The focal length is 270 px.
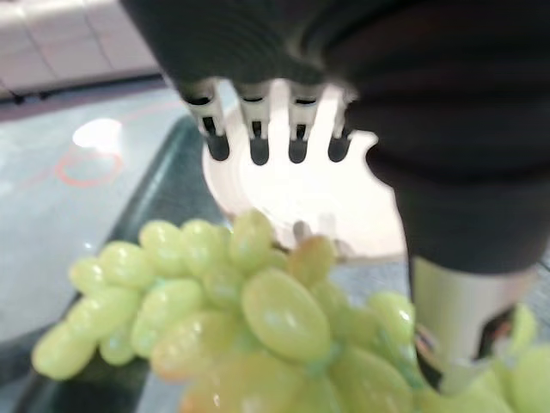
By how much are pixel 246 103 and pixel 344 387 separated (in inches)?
4.48

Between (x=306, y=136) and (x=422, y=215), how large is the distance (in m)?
0.093

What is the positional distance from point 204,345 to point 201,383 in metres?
0.013

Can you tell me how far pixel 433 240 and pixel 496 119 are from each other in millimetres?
28

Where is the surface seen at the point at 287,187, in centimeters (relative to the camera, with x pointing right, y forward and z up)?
(0.5, 21.9, 2.9)

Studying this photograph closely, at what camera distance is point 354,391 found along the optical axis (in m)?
0.095

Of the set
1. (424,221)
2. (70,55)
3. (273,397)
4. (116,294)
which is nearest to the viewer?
(424,221)

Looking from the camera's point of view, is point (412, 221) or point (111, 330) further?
point (111, 330)

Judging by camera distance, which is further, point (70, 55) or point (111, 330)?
point (70, 55)

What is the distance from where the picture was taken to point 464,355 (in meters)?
0.075

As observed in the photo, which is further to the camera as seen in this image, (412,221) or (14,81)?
(14,81)

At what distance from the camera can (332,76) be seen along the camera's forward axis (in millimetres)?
64

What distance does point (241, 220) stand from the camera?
137mm

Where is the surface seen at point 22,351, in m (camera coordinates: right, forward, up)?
(-0.166, 0.171, -0.083)

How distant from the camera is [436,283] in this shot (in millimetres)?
68

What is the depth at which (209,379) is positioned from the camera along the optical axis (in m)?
0.099

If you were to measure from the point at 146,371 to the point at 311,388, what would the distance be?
3.90 inches

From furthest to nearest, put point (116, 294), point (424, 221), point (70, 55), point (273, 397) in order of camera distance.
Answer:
point (70, 55) > point (116, 294) > point (273, 397) > point (424, 221)

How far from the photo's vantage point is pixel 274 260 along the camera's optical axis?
130mm

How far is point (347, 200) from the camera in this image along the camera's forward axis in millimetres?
204

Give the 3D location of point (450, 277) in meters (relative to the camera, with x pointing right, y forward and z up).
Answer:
(0.041, 0.065, -0.013)

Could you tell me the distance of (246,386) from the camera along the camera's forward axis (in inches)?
3.61

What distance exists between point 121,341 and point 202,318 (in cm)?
6.5
